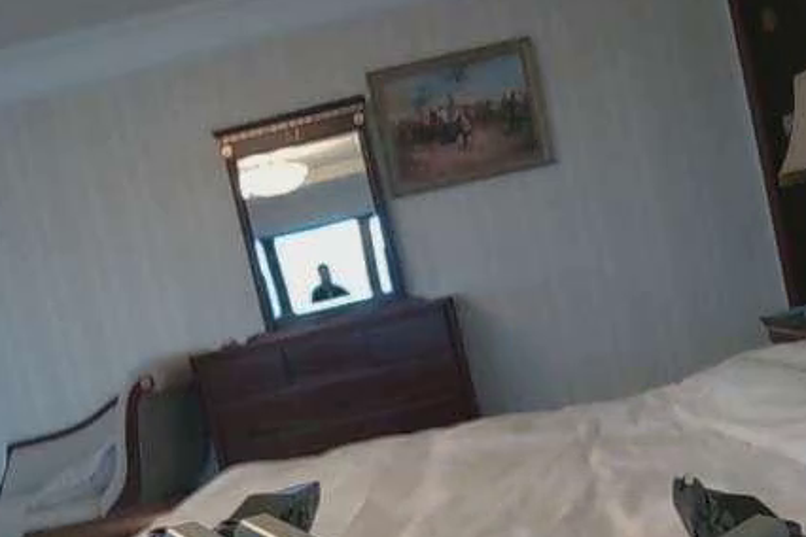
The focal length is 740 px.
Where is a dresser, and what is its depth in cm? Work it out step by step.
Location: (371, 373)
Opposite edges: (204, 411), (465, 354)
Size in the image = √((465 - 204)² + (411 - 354)²) = 267 px
Actual size ≈ 115.5 cm
Distance = focal length × actual size / size in the image = 740 × 115.5 / 267 = 320.1 cm
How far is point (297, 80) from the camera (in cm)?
356.9
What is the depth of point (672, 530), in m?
0.808
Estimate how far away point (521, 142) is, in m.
3.567
